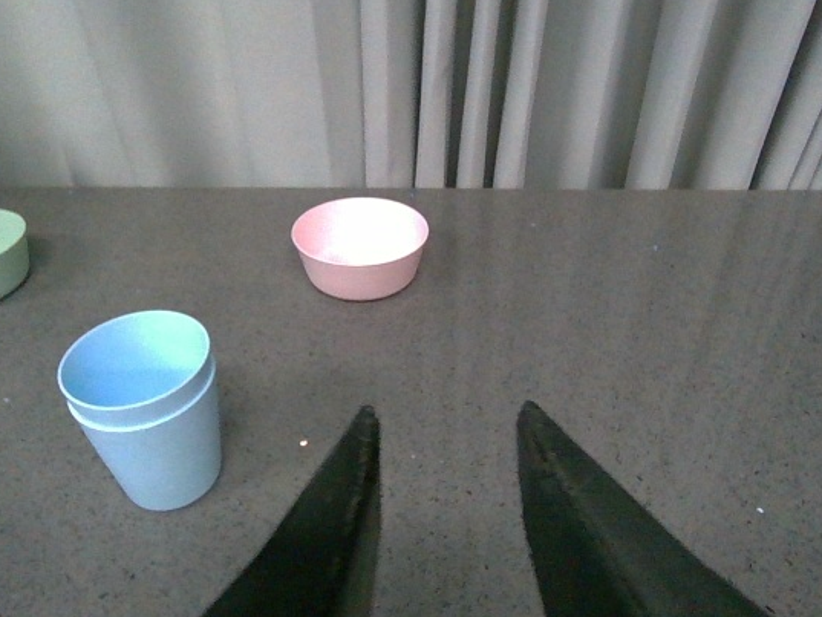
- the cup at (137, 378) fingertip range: 30.5 cm.
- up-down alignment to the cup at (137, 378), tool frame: 15.8 cm down.
